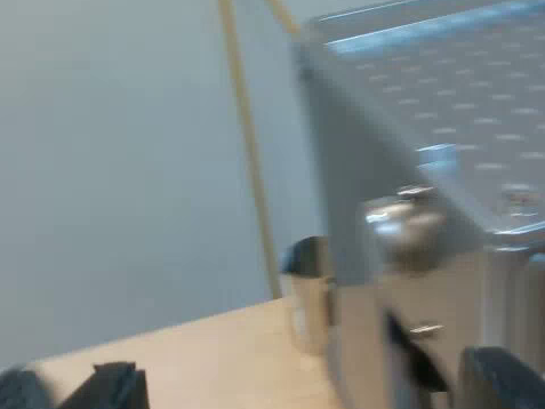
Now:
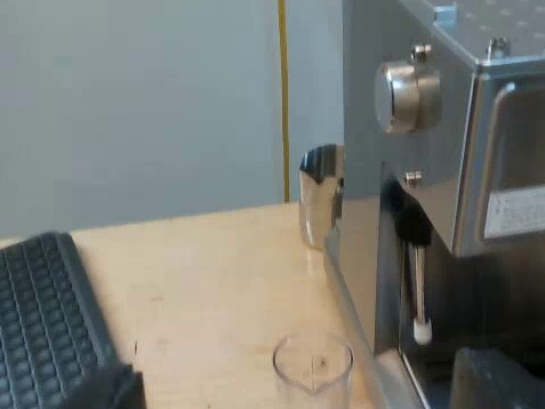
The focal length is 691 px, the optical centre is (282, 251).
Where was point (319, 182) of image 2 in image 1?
[306, 282]
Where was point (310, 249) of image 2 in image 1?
[305, 356]
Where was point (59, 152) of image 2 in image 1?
[25, 261]
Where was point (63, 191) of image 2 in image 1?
[34, 300]
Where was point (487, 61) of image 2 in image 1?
[507, 229]
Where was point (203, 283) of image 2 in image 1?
out of view
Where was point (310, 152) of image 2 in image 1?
[292, 249]
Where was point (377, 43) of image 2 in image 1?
[355, 165]
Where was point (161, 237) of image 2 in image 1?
[139, 357]
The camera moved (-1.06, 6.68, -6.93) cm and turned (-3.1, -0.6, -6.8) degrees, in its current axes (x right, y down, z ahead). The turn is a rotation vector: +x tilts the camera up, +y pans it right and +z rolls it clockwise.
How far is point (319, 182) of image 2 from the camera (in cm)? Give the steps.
In image 1: (306, 282)
Lens distortion: small
With the camera's turn undone = (306, 282) rotated by (3.1, 0.6, 6.8) degrees = (312, 248)
Disparity in y = 248 - 182 = 66 px
Pixels from centre = 248 - 251 = -3 px
Depth = (focal length * move down - pixels from centre * move ahead) / disparity = (691 * 6.68 - (-3) * (-6.93)) / 66 = (4615.88 - 20.79) / 66 = 4595.09 / 66 = 69.6 cm
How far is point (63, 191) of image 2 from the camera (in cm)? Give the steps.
In image 1: (34, 300)
Lens distortion: small
With the camera's turn undone = (34, 300) rotated by (3.1, 0.6, 6.8) degrees = (41, 233)
Disparity in y = 233 - 191 = 42 px
Pixels from centre = 233 - 251 = -18 px
Depth = (focal length * move down - pixels from centre * move ahead) / disparity = (691 * 6.68 - (-18) * (-6.93)) / 42 = (4615.88 - 124.74) / 42 = 4491.14 / 42 = 106.9 cm
